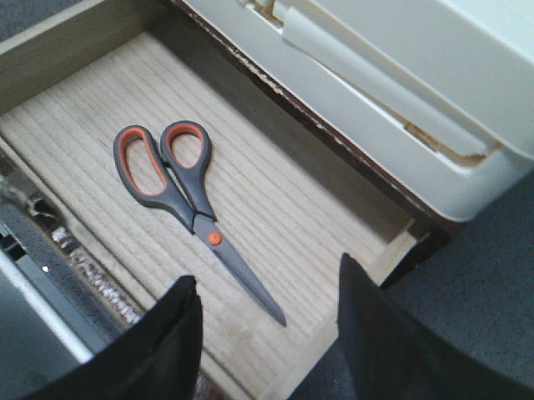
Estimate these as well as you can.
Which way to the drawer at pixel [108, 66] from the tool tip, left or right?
Left

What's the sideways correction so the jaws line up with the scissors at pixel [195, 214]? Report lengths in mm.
Left by 57 millimetres

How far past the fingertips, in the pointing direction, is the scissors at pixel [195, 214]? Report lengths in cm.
18.7 centimetres

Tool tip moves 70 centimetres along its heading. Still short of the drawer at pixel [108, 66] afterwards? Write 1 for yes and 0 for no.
0

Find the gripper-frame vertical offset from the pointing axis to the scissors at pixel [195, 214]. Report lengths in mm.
Down by 56 millimetres

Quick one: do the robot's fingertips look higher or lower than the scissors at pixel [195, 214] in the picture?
Lower

